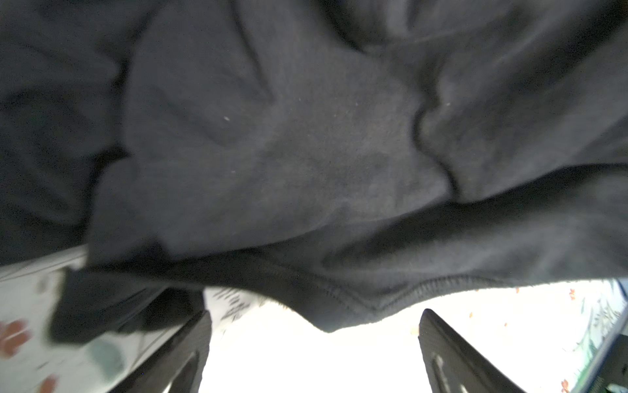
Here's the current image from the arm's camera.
How much deeper does the spot at pixel column 150, row 143 sit in the image than the spot at pixel column 473, row 371? A rough figure will do.
Approximately 3 cm.
depth of the spot at pixel column 422, row 91
A rough figure will do.
Maybe 11 cm.
So how far away from us is the spot at pixel column 283, row 34 in this picture? A rough figure will do.
9 cm or so.
Can you tell me whether the spot at pixel column 283, row 248 or the spot at pixel column 407, row 26 is closer to the camera?
The spot at pixel column 407, row 26, I think.
How far into the scene is the spot at pixel column 479, row 76, counting from the camera? A rough figure will do.
10 cm from the camera.
What's the straight distance from the spot at pixel column 473, row 371 over to the spot at pixel column 150, row 143? A rough figure will do.
Somewhere around 14 cm.
